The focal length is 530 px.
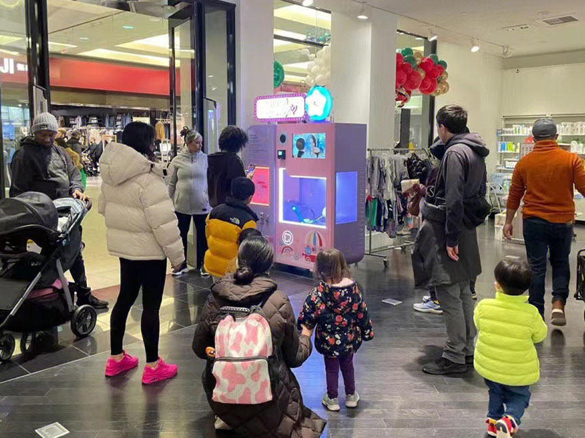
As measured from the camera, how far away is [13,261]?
3753mm

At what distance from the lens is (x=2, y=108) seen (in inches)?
180

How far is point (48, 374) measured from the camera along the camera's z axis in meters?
3.48

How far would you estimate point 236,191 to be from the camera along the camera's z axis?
3733mm

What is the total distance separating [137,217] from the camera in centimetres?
314

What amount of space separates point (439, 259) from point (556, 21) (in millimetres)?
6728

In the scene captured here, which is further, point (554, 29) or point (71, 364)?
point (554, 29)

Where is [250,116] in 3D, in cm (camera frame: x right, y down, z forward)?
(-50, -123, 637)

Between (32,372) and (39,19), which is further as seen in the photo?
(39,19)

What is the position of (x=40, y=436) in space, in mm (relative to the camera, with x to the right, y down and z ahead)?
(-1292, 1118, 2725)

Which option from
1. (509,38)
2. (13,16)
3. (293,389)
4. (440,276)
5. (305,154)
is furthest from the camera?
(509,38)

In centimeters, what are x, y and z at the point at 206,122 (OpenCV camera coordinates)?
(-102, -114, 630)

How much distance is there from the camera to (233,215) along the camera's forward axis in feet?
12.2

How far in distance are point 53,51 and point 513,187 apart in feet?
38.2

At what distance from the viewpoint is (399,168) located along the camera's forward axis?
21.4ft

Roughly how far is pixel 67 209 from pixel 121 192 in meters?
1.07

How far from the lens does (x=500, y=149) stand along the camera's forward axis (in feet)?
38.3

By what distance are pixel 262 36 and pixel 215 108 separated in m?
1.06

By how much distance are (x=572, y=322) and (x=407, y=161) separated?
2703 mm

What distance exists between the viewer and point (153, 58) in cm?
1396

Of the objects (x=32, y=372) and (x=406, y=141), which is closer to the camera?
(x=32, y=372)

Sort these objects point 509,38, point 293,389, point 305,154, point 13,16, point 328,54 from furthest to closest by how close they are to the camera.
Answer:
point 509,38
point 328,54
point 305,154
point 13,16
point 293,389

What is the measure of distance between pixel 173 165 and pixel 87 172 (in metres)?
8.74
